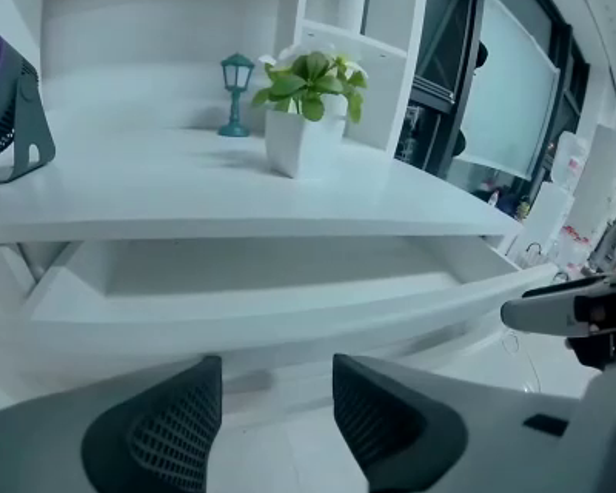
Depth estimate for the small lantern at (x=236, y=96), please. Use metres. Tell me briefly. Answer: It's 0.455 m away.
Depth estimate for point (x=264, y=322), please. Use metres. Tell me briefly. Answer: It's 0.106 m away.
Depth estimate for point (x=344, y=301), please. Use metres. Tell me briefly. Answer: It's 0.284 m away.
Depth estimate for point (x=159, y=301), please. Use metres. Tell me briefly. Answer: It's 0.224 m away.
